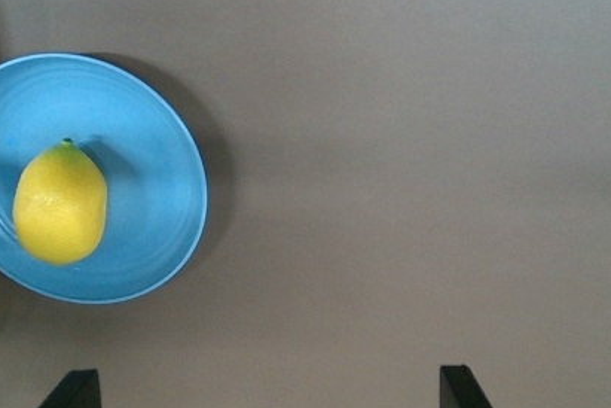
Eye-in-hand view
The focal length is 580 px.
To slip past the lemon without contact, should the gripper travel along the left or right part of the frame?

right

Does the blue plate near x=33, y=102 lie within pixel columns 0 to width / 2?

yes

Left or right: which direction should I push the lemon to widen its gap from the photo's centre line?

left

